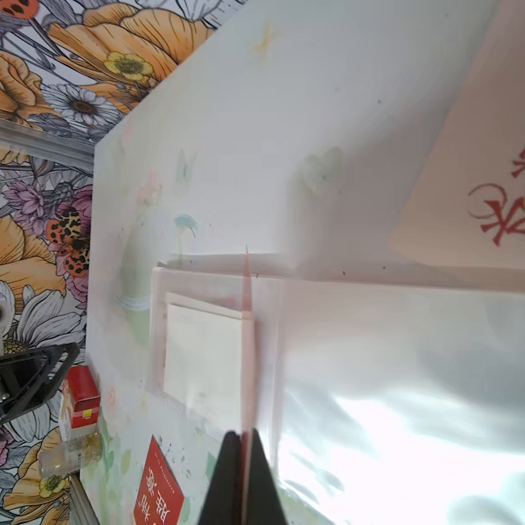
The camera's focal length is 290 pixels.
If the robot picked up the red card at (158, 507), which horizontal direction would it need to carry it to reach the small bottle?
left
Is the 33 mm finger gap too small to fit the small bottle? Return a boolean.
true
